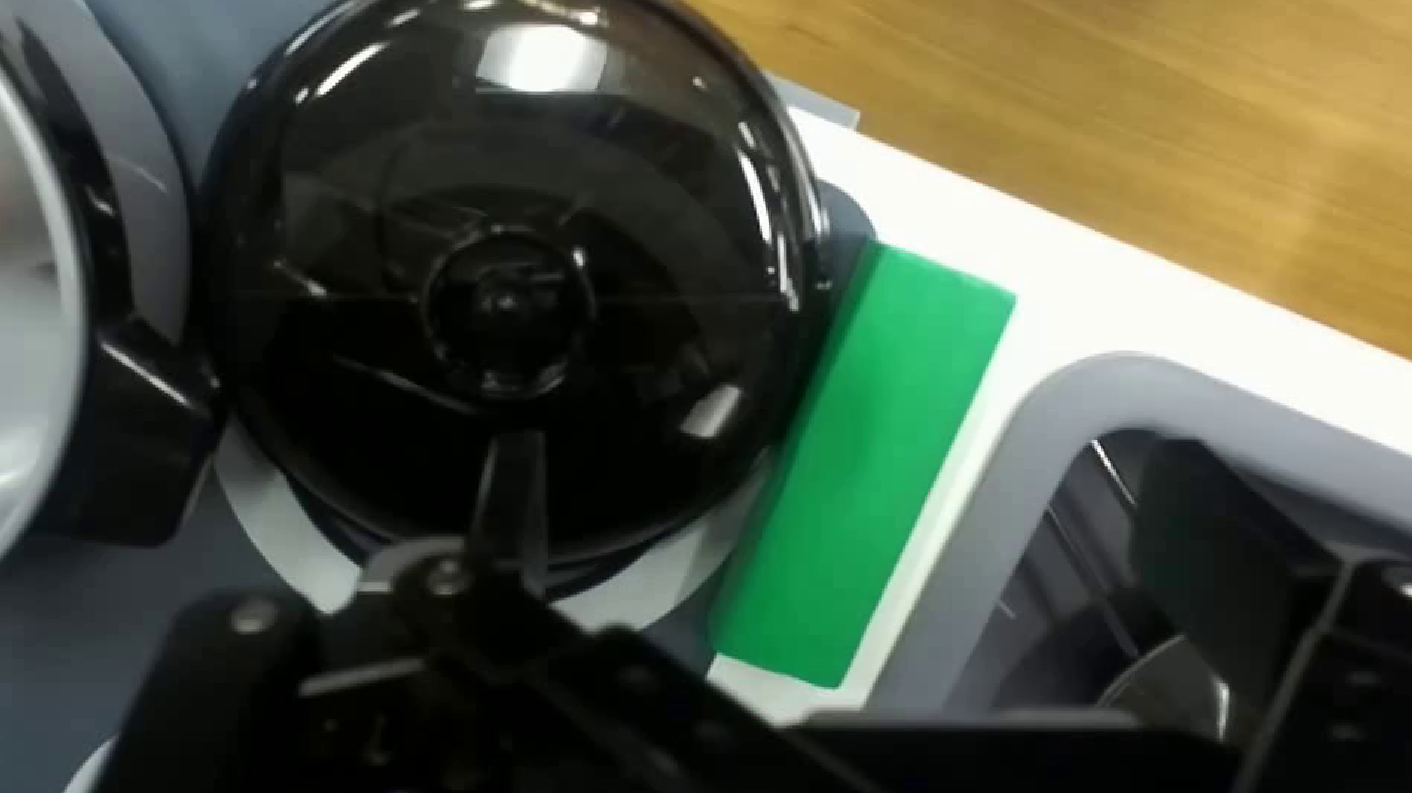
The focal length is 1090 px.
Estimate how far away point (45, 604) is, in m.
0.233
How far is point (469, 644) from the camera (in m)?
0.105
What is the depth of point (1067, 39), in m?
0.718
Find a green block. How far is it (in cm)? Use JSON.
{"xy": [865, 464], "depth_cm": 21.5}
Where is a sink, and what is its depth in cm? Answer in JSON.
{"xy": [1036, 458], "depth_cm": 22.9}
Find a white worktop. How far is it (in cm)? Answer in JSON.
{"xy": [1179, 319], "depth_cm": 22.4}
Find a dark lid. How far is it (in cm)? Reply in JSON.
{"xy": [514, 250], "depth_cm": 20.3}
